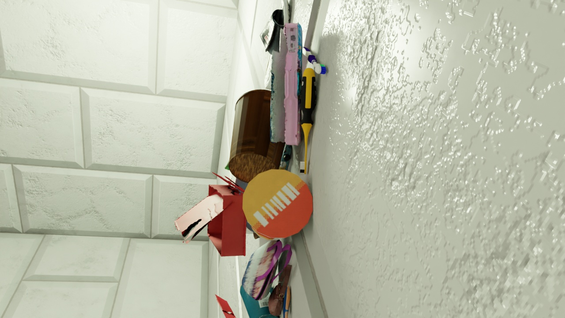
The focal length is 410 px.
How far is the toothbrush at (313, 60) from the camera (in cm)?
77.5
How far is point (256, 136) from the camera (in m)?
0.797
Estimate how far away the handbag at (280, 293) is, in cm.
84.5
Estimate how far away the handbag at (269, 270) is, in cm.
85.3
